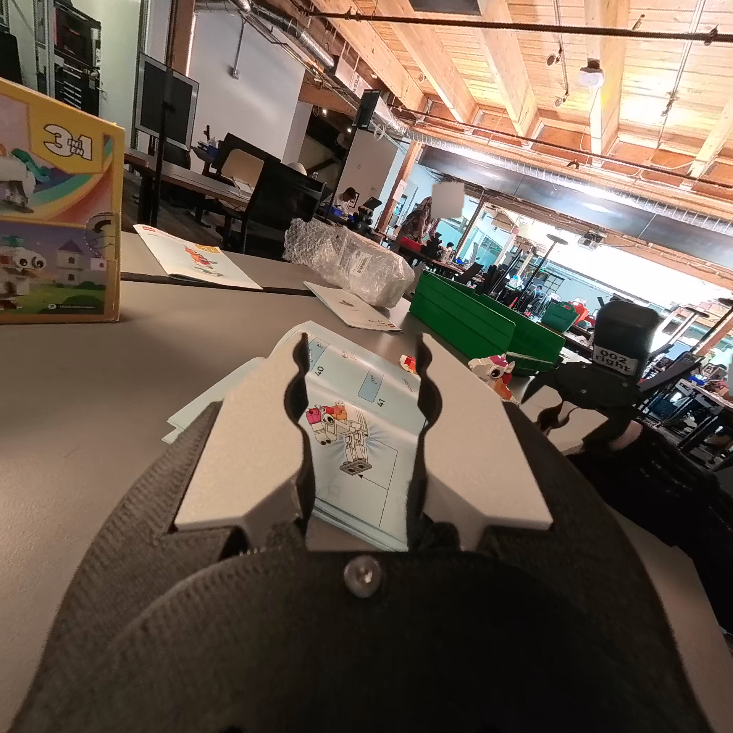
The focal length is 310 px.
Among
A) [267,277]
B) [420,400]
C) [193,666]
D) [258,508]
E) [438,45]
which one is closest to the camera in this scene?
[193,666]

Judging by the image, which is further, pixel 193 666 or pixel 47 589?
pixel 47 589

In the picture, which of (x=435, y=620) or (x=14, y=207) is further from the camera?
(x=14, y=207)

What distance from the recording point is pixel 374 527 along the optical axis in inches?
7.32

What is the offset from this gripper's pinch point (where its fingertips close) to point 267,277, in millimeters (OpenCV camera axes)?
(-173, -140, 383)

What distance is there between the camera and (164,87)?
4.869 ft

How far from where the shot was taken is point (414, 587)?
49 mm

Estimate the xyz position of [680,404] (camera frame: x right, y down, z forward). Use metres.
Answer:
(4.281, 0.524, 4.198)

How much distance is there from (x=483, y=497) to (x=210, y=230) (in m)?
4.408

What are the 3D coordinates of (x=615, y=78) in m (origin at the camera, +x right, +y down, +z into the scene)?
(2.823, -3.264, 3.480)

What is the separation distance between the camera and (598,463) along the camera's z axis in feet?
1.148

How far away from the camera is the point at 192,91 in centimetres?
152.5

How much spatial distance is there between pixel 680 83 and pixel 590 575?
570.1 centimetres

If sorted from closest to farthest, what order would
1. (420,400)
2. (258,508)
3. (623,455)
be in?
1. (258,508)
2. (420,400)
3. (623,455)

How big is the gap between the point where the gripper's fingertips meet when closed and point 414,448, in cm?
13.5

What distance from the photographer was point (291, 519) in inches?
2.79

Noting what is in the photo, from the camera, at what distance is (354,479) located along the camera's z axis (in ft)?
0.672

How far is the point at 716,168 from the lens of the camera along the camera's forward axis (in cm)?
428.5

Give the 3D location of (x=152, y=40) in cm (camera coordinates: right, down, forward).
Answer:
(-286.8, -435.9, 411.4)

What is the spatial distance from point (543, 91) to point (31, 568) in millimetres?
6614

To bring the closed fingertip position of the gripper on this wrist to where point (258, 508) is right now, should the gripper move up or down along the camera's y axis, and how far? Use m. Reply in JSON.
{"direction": "down", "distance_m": 0.045}

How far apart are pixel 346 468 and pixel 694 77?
18.205 ft

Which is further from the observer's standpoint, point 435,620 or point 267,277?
point 267,277

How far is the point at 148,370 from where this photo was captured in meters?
0.227

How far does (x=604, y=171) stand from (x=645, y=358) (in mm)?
6719

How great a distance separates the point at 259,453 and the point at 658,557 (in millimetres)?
401

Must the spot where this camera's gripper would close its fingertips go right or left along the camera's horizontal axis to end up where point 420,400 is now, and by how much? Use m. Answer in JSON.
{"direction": "right", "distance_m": 0.019}
